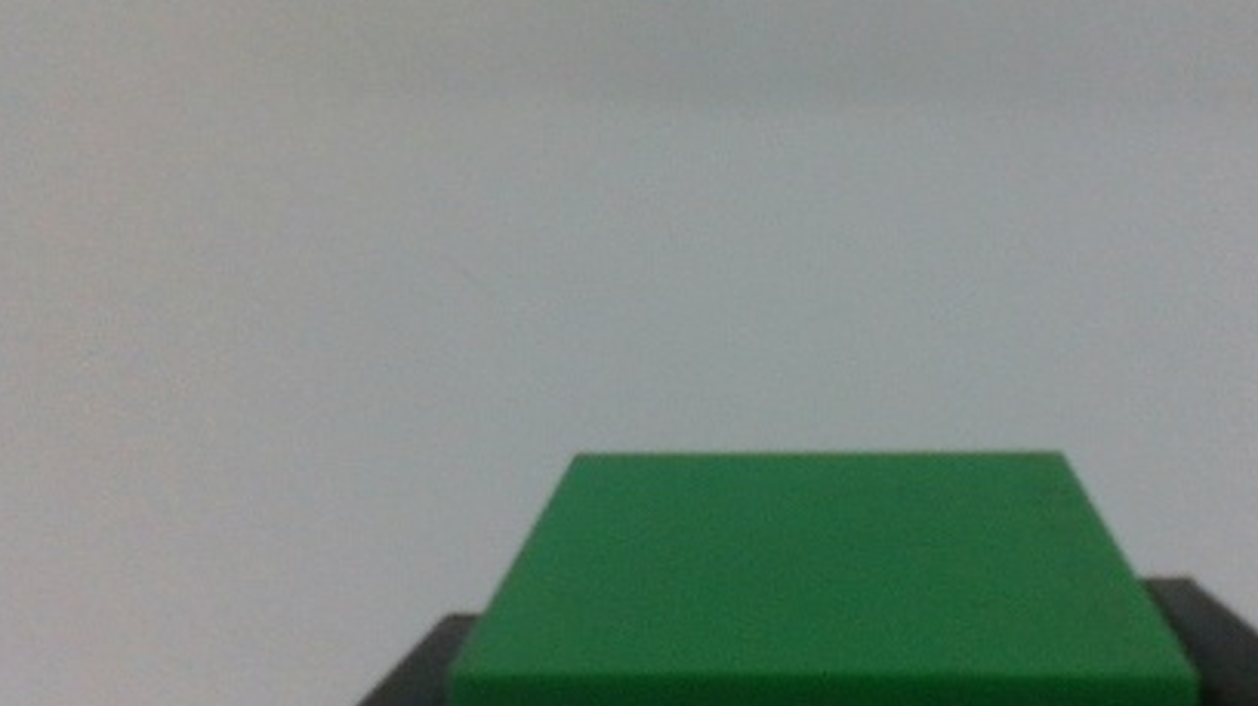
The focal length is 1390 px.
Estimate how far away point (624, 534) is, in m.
0.14
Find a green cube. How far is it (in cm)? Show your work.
Position in the image: (824, 682)
Edge pixels: (451, 684), (1194, 684)
Size in the image = 1194 − 451 = 743 px
True size ≈ 5.4 cm
Depth = focal length × true size ÷ size in the image = 1390 × 5.4 ÷ 743 = 10.1 cm
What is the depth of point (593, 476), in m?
0.17
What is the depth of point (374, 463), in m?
0.24
